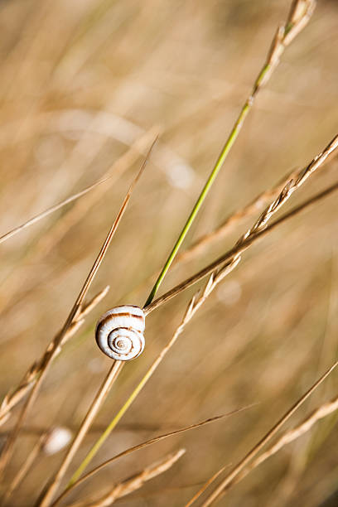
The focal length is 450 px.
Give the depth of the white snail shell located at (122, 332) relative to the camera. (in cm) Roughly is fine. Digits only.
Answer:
11
